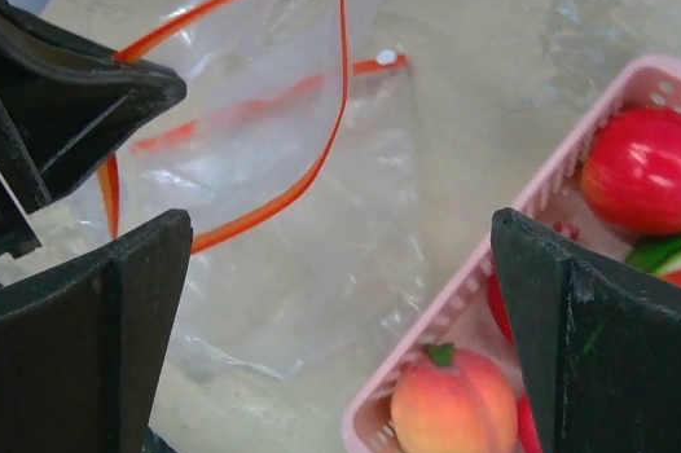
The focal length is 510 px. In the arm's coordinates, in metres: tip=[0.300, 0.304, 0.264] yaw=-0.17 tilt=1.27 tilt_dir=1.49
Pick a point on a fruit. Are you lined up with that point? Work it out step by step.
Fruit: pixel (455, 404)
Where the gripper would land if lowered vertically: (442, 303)
Error right in the picture ≈ 0.011 m
Error up in the picture ≈ -0.062 m
Picture right, in the arm's axes = (cos(yaw), sin(yaw)) = (cos(-0.17), sin(-0.17)) = (0.986, -0.169)
Picture up, in the arm's axes = (-sin(yaw), cos(yaw)) = (0.169, 0.986)
Move = error right · picture right + error up · picture up = 0.011 · (0.986, -0.169) + (-0.062) · (0.169, 0.986) = (0.000, -0.063) m
Goal = tip + move = (0.300, 0.304) + (0.000, -0.063) = (0.300, 0.241) m
Length of the move = √(0.000² + (-0.063)²) = 0.063 m
Lined up (within 0.02 m)? 0.063 ≥ 0.02, so no
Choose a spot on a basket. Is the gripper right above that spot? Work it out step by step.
Basket: pixel (655, 80)
Where the gripper would land if lowered vertically: (442, 303)
Error right in the picture ≈ 0.145 m
Error up in the picture ≈ 0.116 m
Picture right, in the arm's axes = (cos(yaw), sin(yaw)) = (cos(-0.17), sin(-0.17)) = (0.986, -0.169)
Picture up, in the arm's axes = (-sin(yaw), cos(yaw)) = (0.169, 0.986)
Move = error right · picture right + error up · picture up = 0.145 · (0.986, -0.169) + 0.116 · (0.169, 0.986) = (0.163, 0.090) m
Goal = tip + move = (0.300, 0.304) + (0.163, 0.090) = (0.463, 0.394) m
Length of the move = √(0.163² + 0.090²) = 0.186 m
Lined up (within 0.02 m)? 0.186 ≥ 0.02, so no
